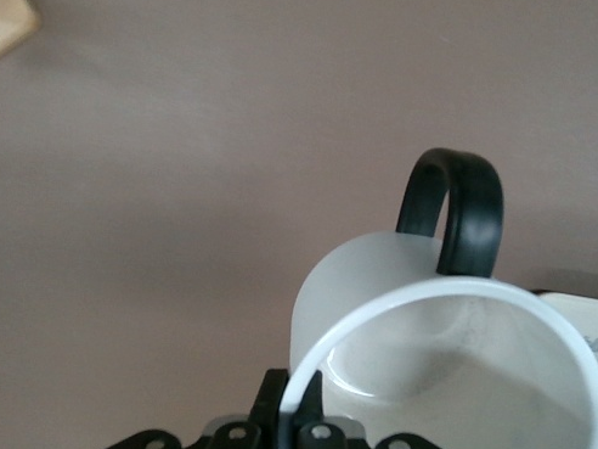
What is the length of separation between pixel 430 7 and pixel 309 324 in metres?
0.35

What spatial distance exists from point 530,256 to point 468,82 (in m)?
0.17

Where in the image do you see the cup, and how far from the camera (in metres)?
(462,389), 0.196 metres

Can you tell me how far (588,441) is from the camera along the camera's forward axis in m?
0.14

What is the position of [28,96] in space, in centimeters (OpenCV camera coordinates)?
(-26.1, -12.3, 46.8)

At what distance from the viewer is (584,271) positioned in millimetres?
416

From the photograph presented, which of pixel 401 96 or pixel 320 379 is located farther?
pixel 401 96

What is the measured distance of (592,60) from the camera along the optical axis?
394mm

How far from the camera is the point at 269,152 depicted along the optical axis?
0.44 m

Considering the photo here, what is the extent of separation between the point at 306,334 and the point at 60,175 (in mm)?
410

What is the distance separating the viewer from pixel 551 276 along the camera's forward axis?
0.42 metres

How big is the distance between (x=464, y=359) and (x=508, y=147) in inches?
10.73

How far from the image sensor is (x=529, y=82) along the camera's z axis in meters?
0.40

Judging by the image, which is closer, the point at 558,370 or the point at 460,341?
the point at 558,370

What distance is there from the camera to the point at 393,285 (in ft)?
0.43

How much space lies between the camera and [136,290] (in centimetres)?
47.8

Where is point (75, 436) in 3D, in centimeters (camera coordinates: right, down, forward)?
(-23.9, 22.7, 50.8)

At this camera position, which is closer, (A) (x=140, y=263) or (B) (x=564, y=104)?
(B) (x=564, y=104)
